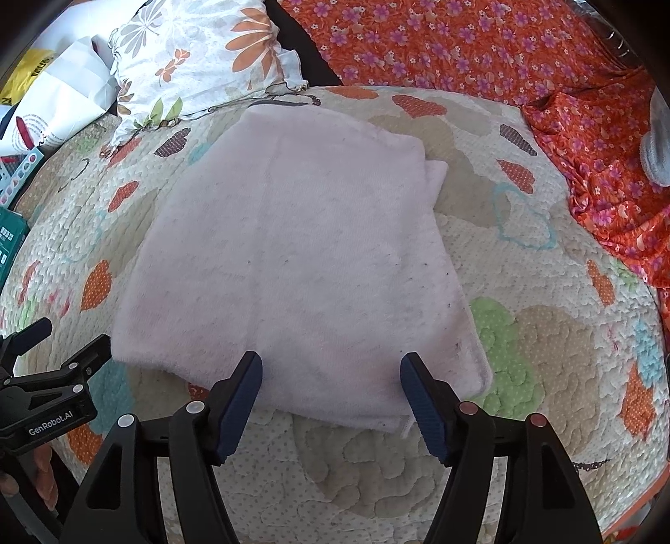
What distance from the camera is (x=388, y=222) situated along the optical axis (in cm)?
15.8

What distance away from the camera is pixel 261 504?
105mm

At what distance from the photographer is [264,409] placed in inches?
5.34

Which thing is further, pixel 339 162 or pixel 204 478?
pixel 339 162

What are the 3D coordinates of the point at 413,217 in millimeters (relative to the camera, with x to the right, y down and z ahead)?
(53, -45, 156)

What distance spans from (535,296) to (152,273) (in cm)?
28.3

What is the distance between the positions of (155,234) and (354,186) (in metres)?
0.14

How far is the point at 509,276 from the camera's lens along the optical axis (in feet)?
0.59

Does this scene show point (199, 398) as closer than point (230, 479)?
No

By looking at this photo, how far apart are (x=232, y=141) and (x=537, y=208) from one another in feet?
1.07

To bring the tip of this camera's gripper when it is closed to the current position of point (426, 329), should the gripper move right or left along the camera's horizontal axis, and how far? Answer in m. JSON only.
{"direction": "right", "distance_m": 0.051}

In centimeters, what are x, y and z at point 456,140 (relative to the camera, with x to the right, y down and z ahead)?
(16.1, -19.0, 26.3)

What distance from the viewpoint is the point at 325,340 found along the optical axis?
13.1 cm

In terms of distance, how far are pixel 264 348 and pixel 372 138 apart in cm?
22.1

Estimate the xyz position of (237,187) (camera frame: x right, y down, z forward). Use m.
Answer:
(-0.064, -0.068, 0.156)

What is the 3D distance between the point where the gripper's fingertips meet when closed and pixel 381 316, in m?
0.03

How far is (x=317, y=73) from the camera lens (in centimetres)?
37.8

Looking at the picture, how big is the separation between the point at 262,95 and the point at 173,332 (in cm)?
42.5

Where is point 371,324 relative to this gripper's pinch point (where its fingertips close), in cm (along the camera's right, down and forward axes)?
(2.0, -1.7, 0.6)

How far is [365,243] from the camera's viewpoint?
151mm

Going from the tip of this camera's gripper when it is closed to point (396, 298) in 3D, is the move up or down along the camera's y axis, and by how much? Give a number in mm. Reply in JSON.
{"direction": "up", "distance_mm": 31}

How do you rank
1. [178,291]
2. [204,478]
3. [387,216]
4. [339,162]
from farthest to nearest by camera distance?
[339,162] > [387,216] > [178,291] > [204,478]

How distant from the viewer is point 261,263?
0.14 m

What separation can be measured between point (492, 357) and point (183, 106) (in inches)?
22.75

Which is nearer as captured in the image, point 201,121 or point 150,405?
point 150,405

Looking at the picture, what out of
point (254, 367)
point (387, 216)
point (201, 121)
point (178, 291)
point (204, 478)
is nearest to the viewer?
point (204, 478)

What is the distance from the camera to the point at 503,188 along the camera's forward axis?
0.755 feet
